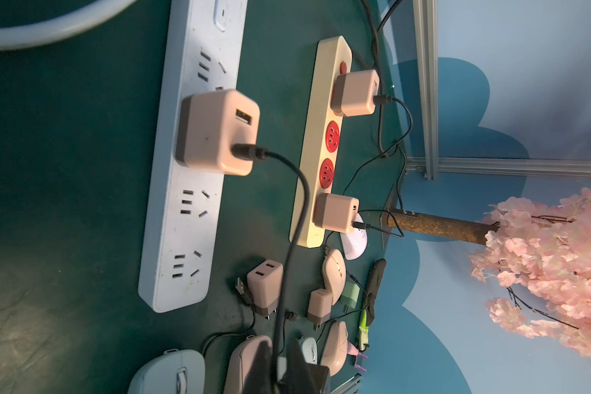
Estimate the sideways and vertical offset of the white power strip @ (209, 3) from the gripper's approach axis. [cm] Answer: It's 4.4 centimetres left and 13.0 centimetres up in the gripper's frame.
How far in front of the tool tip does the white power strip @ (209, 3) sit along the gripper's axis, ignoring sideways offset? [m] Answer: Still 0.127 metres.
